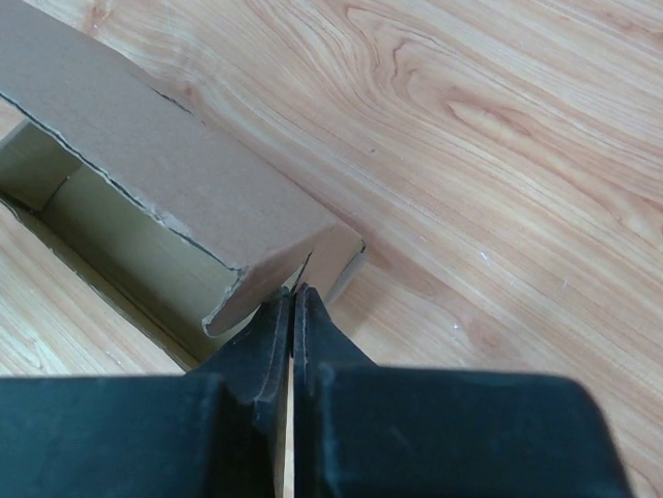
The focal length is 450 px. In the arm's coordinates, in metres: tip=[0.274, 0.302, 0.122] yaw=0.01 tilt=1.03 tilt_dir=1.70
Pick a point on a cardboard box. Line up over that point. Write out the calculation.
Cardboard box: pixel (131, 184)
Going straight down, the gripper lands at: (319, 303)
Offset right in the picture ≈ -0.028 m
Offset up in the picture ≈ 0.029 m
Picture right, in the arm's axes = (cos(yaw), sin(yaw)) = (cos(0.01), sin(0.01)) = (1.000, 0.010)
Picture up, in the arm's axes = (-sin(yaw), cos(yaw)) = (-0.010, 1.000)
Move = offset right × picture right + offset up × picture up = -0.028 × (1.000, 0.010) + 0.029 × (-0.010, 1.000) = (-0.028, 0.029) m
New position = tip + move = (0.274, 0.302) + (-0.028, 0.029) = (0.246, 0.331) m
Distance to move = √((-0.028)² + 0.029²) = 0.040 m
Lined up before the move (within 0.02 m)? 0.040 ≥ 0.02, so no
